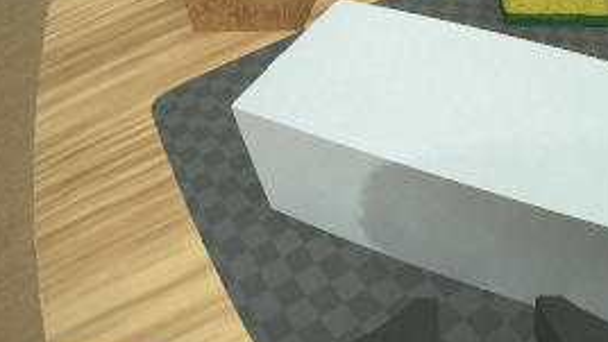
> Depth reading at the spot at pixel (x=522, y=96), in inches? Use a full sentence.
The spot at pixel (x=522, y=96) has a depth from the camera of 4.6 in.
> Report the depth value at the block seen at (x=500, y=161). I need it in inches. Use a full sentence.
The range from the camera to the block seen at (x=500, y=161) is 4.1 in.
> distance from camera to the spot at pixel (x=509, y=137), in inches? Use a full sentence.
The z-distance from the camera to the spot at pixel (x=509, y=137) is 4.3 in.
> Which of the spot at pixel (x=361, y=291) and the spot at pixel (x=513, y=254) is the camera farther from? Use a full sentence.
As for the spot at pixel (x=361, y=291) and the spot at pixel (x=513, y=254), the farther away is the spot at pixel (x=361, y=291).
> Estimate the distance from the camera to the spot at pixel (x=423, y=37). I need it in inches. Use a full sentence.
The range from the camera to the spot at pixel (x=423, y=37) is 5.5 in.
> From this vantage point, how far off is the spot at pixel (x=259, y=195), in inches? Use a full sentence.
In camera coordinates, the spot at pixel (x=259, y=195) has a depth of 6.9 in.
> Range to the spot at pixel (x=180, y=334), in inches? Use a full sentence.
The spot at pixel (x=180, y=334) is at a depth of 5.8 in.
